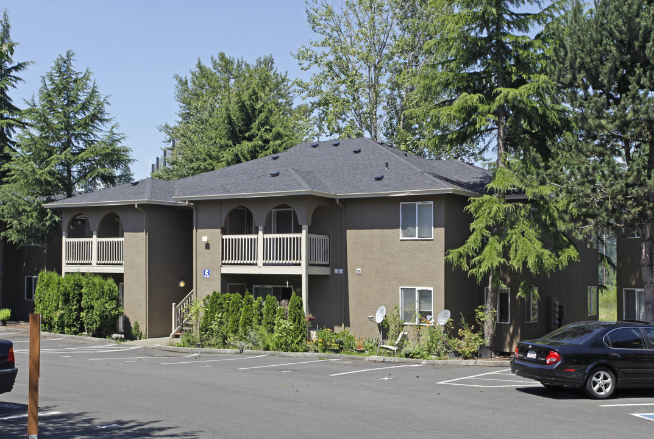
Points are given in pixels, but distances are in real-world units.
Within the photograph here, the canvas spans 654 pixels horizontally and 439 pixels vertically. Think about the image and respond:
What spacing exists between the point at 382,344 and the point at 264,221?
6159 mm

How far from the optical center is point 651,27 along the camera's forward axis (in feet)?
58.1

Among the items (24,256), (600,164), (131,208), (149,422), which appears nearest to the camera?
(149,422)

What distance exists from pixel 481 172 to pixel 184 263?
13043mm

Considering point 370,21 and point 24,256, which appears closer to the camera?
point 24,256

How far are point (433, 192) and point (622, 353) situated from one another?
9.40 metres

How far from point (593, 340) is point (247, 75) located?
45.5 m

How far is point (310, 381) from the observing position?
52.5ft

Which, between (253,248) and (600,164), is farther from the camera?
(253,248)

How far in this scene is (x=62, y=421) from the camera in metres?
10.8

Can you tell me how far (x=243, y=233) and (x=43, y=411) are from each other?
54.2 feet

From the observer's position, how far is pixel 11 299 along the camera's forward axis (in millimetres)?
35938

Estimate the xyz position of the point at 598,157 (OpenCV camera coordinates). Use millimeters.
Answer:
(7712, -1772, 18891)

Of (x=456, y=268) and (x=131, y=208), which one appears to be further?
(x=131, y=208)

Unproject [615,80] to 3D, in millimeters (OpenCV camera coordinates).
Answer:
(8016, -3872, 18516)

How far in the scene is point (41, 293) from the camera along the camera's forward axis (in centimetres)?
2809

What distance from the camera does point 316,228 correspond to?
25078 millimetres

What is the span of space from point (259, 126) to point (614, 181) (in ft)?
84.1

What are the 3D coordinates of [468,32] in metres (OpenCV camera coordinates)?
(4.56, -6.05, 21.48)

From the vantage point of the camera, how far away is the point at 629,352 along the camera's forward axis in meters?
13.8

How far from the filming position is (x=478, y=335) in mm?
21500

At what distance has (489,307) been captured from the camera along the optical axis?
22.0m

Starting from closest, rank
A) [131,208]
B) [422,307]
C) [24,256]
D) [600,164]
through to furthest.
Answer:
[600,164] → [422,307] → [131,208] → [24,256]
